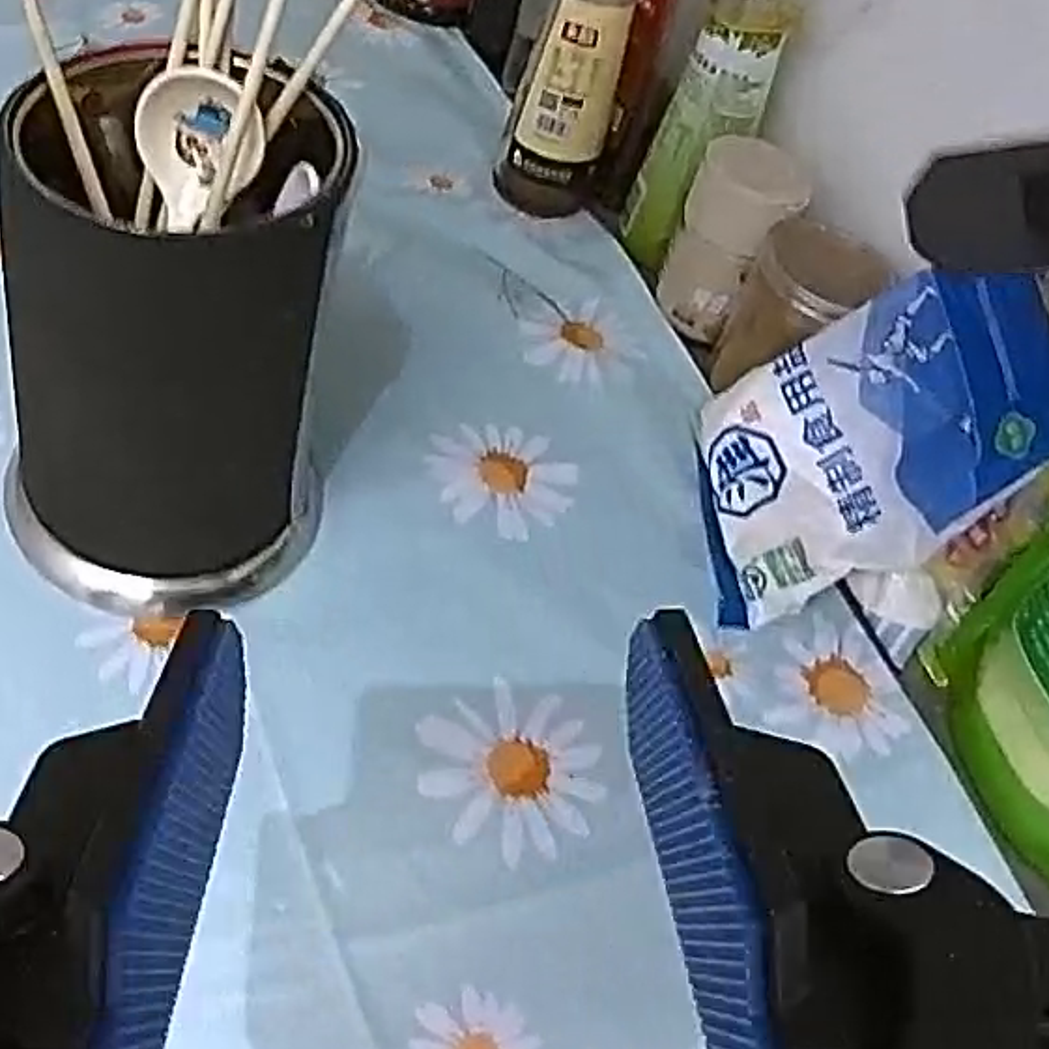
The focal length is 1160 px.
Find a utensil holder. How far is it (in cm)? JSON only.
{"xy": [161, 359], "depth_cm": 31.9}
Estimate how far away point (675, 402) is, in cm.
52.3
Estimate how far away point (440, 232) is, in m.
0.584
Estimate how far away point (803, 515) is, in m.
0.444
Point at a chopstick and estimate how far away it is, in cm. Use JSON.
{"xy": [58, 88], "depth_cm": 33.2}
